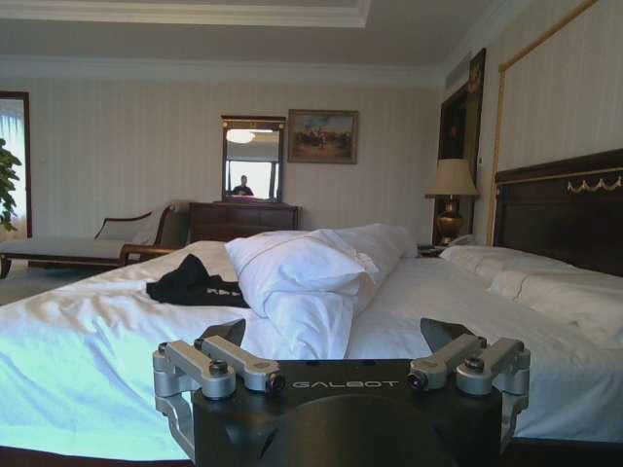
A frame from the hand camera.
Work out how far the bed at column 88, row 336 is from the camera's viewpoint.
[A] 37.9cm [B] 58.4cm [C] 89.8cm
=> C
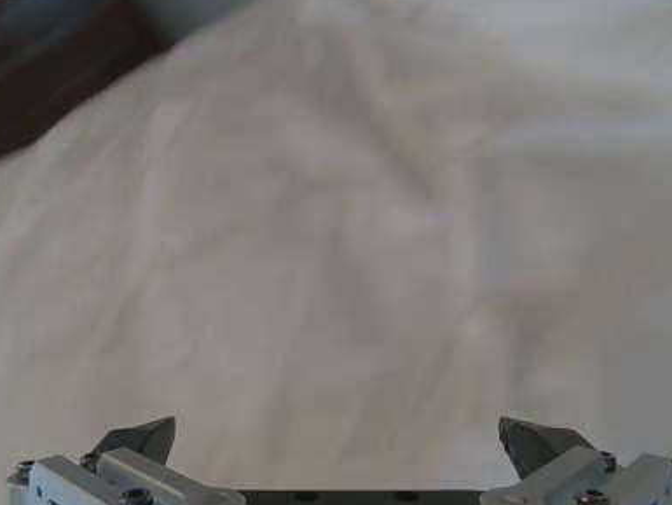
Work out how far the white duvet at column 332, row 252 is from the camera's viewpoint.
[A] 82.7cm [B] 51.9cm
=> B
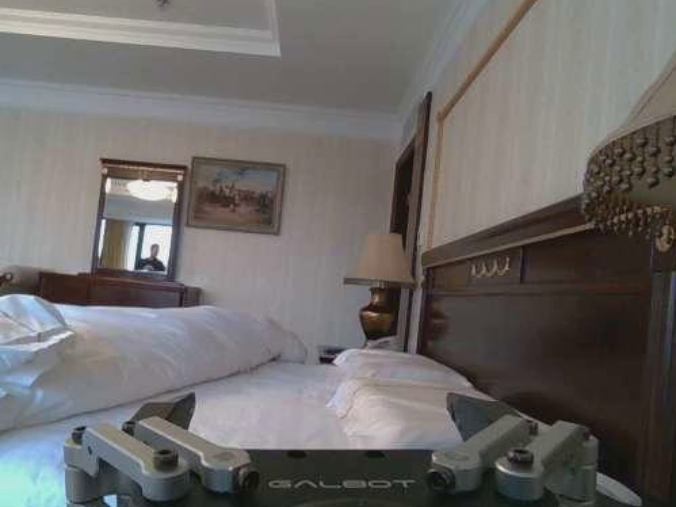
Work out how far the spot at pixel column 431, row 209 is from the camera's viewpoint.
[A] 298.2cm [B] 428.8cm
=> A
